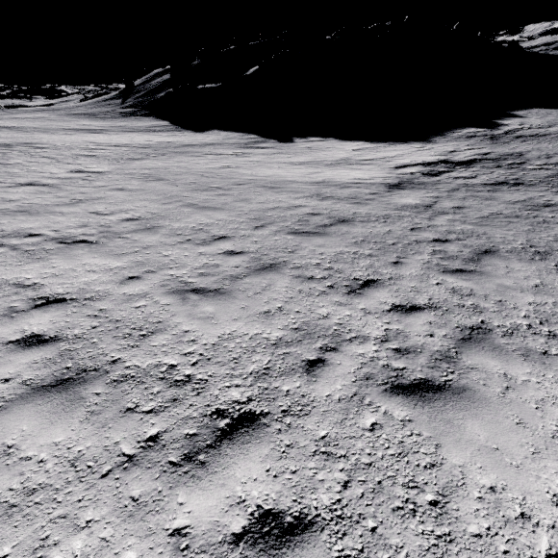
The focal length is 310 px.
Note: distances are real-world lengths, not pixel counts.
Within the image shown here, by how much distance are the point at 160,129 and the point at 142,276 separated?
40157mm

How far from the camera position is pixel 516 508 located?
272 cm

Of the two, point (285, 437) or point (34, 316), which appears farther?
point (34, 316)

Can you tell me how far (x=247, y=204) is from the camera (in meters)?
11.4

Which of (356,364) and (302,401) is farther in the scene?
(356,364)

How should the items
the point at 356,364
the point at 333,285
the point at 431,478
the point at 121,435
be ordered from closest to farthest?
the point at 431,478
the point at 121,435
the point at 356,364
the point at 333,285

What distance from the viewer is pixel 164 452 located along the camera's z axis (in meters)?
3.06

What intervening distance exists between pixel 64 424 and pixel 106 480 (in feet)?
2.94

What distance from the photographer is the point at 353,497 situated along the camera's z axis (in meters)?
2.75

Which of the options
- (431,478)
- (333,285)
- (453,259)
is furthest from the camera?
(453,259)

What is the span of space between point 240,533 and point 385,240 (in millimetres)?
7612

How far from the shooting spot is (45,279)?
19.9 feet

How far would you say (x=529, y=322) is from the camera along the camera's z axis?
17.6 ft

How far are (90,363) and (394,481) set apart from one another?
152 inches

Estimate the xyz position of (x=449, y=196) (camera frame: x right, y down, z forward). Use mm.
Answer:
(7376, -3542, 13075)

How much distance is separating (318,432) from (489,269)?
20.4 ft

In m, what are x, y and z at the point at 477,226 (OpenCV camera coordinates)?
(6.40, -1.68, 9.73)

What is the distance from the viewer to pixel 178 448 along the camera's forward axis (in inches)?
122

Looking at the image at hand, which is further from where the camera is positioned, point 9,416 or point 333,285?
point 333,285

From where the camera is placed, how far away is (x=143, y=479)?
9.28 feet

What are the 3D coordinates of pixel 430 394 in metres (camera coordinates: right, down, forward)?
(1.93, 1.47, 3.87)

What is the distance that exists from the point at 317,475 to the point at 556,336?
192 inches

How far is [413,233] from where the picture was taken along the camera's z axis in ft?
30.0
